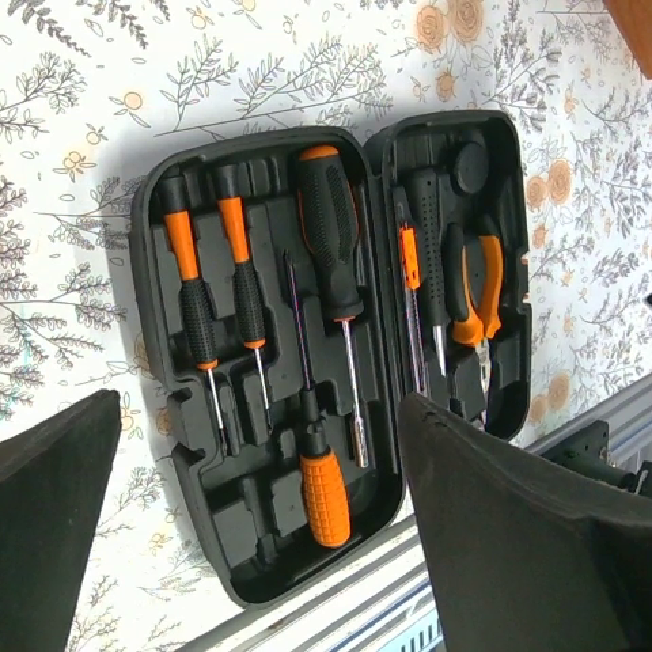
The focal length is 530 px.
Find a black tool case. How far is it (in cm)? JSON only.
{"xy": [243, 495], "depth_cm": 29.6}
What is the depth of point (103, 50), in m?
0.240
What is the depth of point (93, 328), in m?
0.254
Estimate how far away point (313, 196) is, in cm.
28.2
